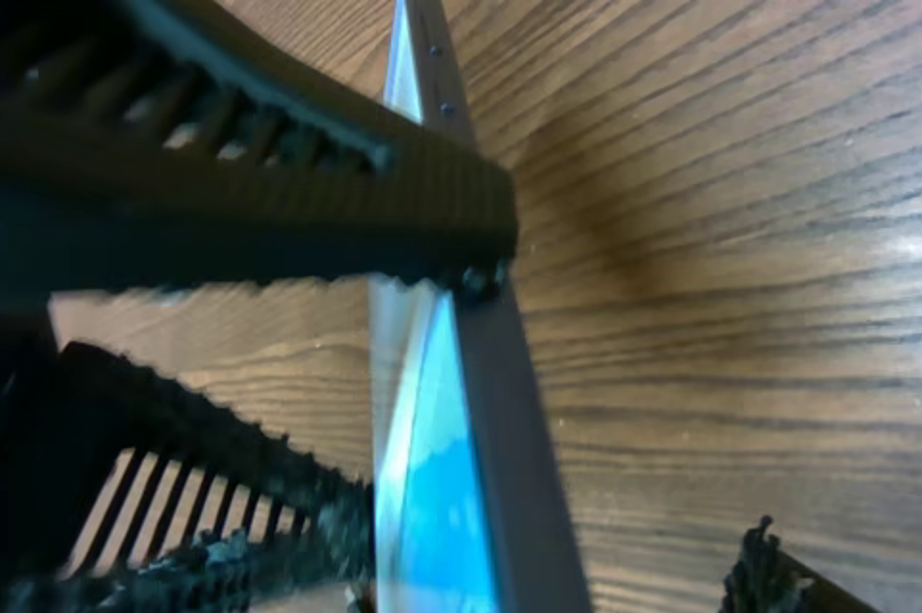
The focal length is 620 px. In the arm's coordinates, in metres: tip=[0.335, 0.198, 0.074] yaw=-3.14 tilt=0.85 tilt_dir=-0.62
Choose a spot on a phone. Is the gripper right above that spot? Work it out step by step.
Phone: pixel (462, 481)
Where the gripper would land: (723, 487)
Gap right in the image ≈ 0.013 m, after correcting for the viewing angle (in raw pixels, the point is left of the landing spot)
Gap up in the image ≈ 0.018 m
Image right, in the arm's axes = (cos(yaw), sin(yaw)) = (cos(-3.14), sin(-3.14)) = (-1.000, -0.002)
Image up, in the arm's axes = (-sin(yaw), cos(yaw)) = (0.002, -1.000)
Move = gap right * image right + gap up * image up = 0.013 * (-1.000, -0.002) + 0.018 * (0.002, -1.000) = (-0.013, -0.018) m
New position = tip + move = (0.335, 0.198) + (-0.013, -0.018) = (0.322, 0.180) m
Length of the move = sqrt((-0.013)^2 + (-0.018)^2) = 0.022 m
Lined up (within 0.02 m)? 0.022 >= 0.02, so no
